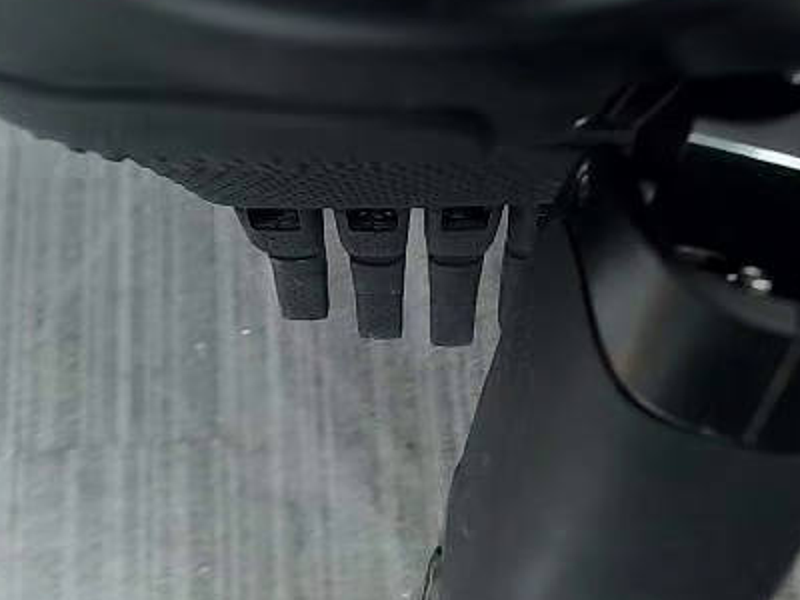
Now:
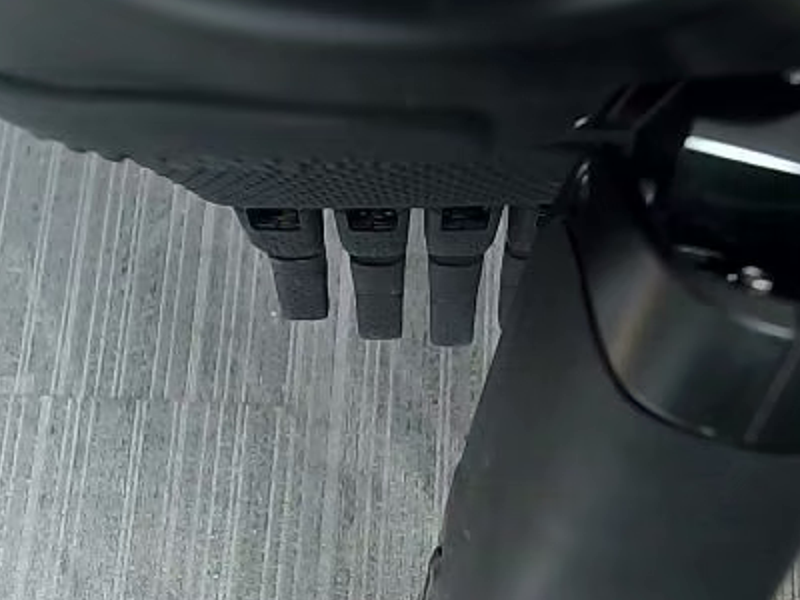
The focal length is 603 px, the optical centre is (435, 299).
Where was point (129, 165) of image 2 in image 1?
[37, 212]
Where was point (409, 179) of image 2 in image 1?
on the gripper
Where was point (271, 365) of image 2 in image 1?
[203, 397]
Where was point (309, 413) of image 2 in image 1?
[247, 442]
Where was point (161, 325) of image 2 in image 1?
[86, 371]
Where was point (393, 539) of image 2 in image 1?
[347, 558]
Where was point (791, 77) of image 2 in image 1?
on the gripper
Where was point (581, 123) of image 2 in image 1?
on the gripper
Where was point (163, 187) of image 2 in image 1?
[75, 230]
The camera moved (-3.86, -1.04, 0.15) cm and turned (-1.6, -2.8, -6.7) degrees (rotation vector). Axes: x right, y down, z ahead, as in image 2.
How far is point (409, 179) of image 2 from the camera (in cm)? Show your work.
Match in image 1: it moves with the camera, so can't triangulate
Depth by eye ~ 8.4 cm
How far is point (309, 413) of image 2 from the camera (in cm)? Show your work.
Match in image 1: (247, 442)
Lens distortion: small
Corrected for the turn = (247, 442) rotated by (1.6, 2.8, 6.7) degrees = (266, 402)
Shift in x = 266 - 309 = -43 px
Pixels from centre = 266 - 435 = -169 px
Depth = (focal length * move right - pixels from centre * move ahead) / shift = (603 * (-3.86) - (-169) * 0.15) / (-43) = (-2327.58 - (-25.35)) / (-43) = -2302.23 / (-43) = 53.5 cm
